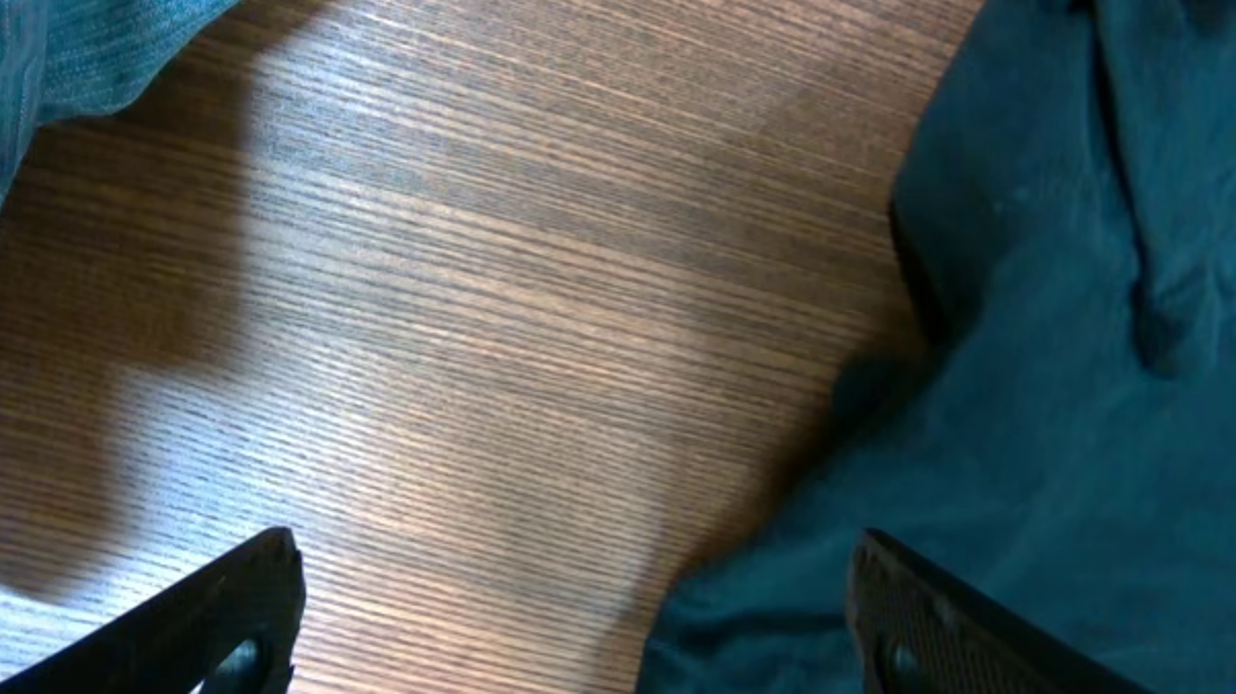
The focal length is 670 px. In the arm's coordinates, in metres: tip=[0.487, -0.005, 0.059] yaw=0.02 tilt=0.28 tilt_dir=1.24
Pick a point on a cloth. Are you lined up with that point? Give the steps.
Cloth: at (1033, 458)
Where the gripper would land: (547, 410)
Gap right in the picture: about 0.126 m
Gap up in the picture: about -0.014 m
Picture right, in the arm's axes = (cos(yaw), sin(yaw)) = (cos(0.02), sin(0.02)) = (1.000, 0.020)
Picture up, in the arm's axes = (-sin(yaw), cos(yaw)) = (-0.020, 1.000)
Move = gap right * picture right + gap up * picture up = 0.126 * (1.000, 0.020) + (-0.014) * (-0.020, 1.000) = (0.126, -0.011) m
Goal = tip + move = (0.487, -0.005) + (0.126, -0.011) = (0.613, -0.016) m
Distance to move = sqrt(0.126^2 + (-0.011)^2) = 0.126 m
Lined up (within 0.02 m)? 0.126 >= 0.02, so no
